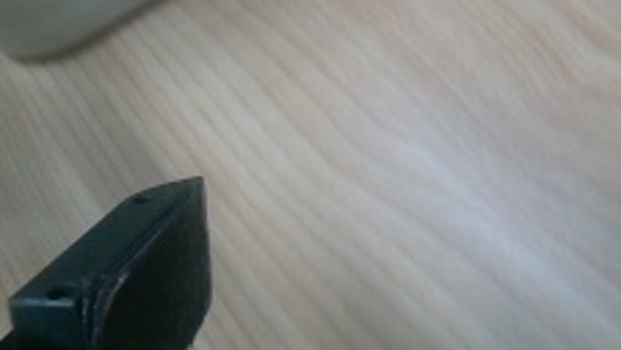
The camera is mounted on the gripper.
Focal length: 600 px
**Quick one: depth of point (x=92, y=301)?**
That's 6.6 centimetres.

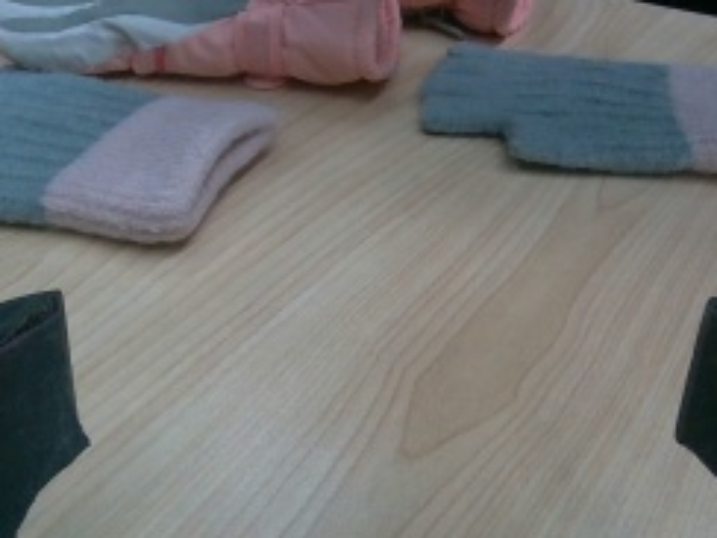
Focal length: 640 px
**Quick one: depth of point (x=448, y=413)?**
That's 15.8 centimetres.

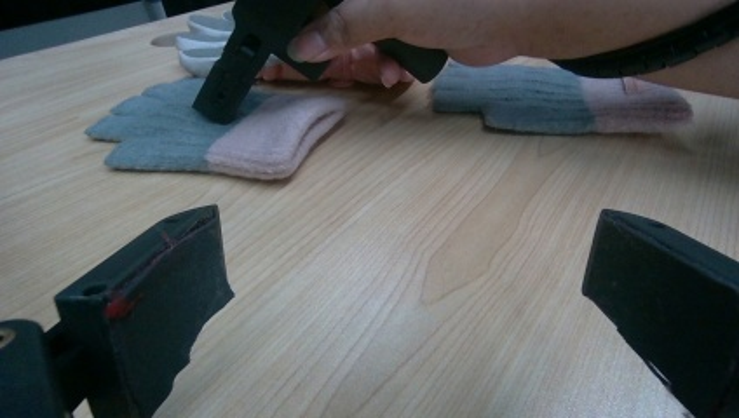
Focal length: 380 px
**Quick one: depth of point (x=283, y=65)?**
That's 28.4 centimetres.

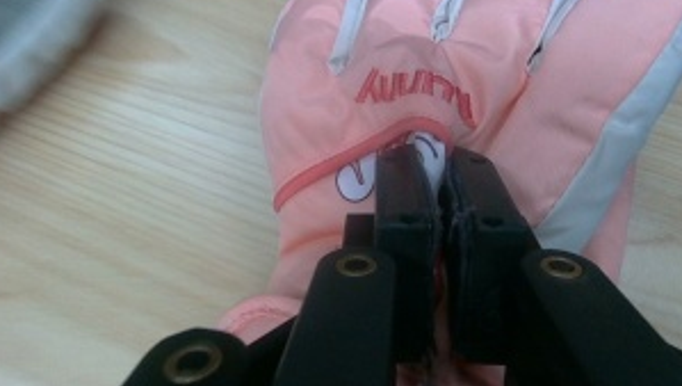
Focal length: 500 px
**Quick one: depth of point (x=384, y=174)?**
That's 9.4 centimetres.

